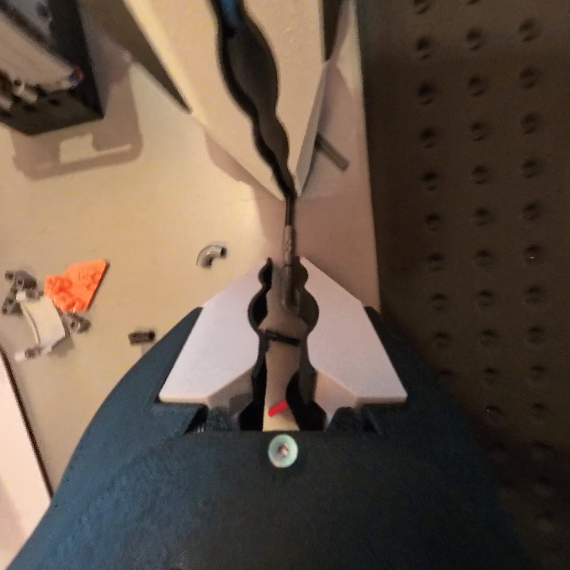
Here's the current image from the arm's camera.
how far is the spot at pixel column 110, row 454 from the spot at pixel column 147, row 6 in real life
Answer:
Around 0.131 meters.
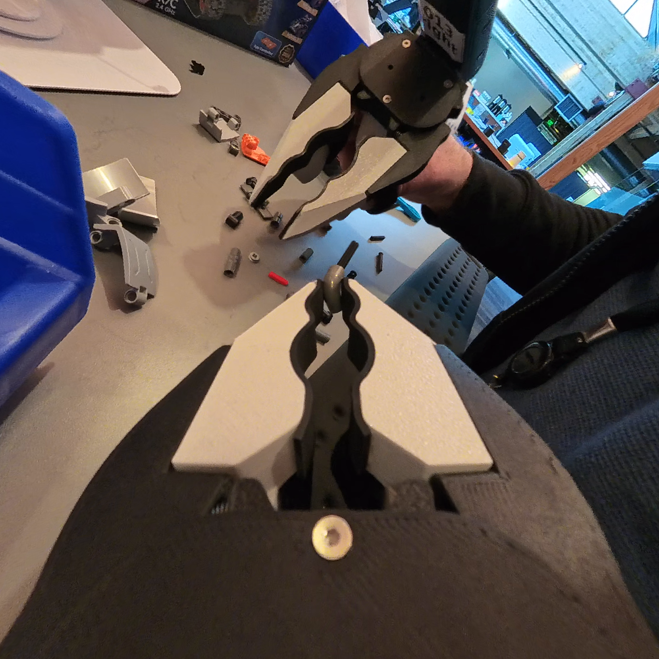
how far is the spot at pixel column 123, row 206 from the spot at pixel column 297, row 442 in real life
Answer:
Around 0.183 meters.
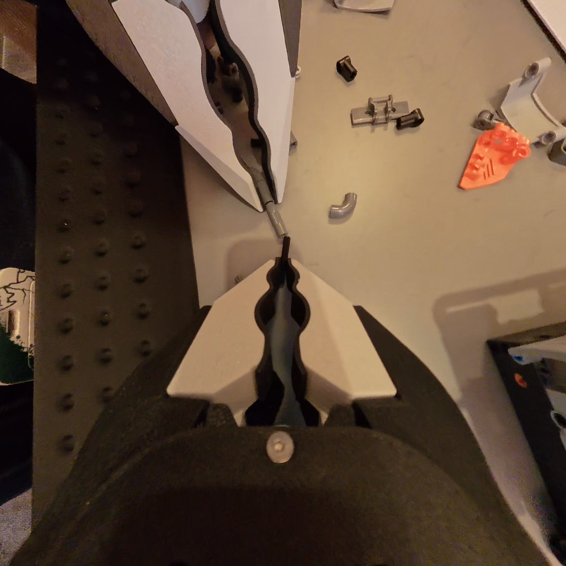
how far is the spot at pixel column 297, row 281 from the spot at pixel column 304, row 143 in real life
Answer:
Around 0.116 meters.
